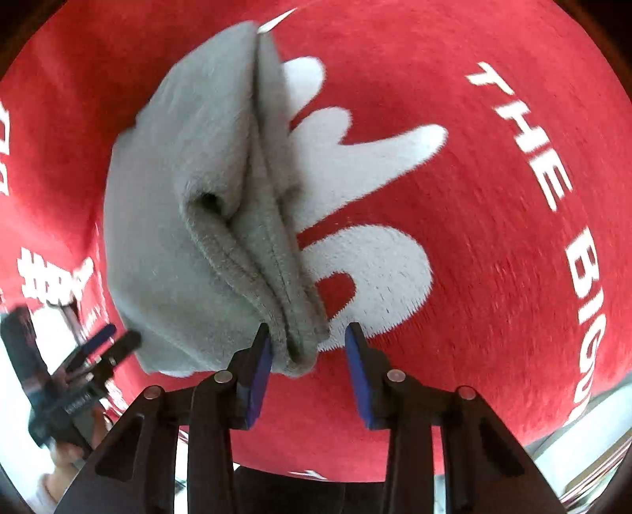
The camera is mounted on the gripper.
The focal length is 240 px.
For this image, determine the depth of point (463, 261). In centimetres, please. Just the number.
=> 10.3
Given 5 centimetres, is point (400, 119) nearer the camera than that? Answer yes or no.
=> No.
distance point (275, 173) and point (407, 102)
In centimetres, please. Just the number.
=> 8.5
